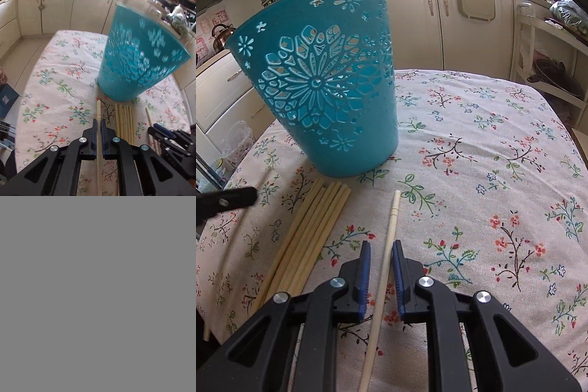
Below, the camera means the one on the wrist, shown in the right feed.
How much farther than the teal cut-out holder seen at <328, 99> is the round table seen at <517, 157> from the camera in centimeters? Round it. About 6 cm.
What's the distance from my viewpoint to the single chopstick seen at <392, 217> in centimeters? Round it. About 14 cm.
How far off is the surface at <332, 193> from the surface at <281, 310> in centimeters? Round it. About 12 cm.
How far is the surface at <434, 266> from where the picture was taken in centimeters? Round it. About 12 cm.
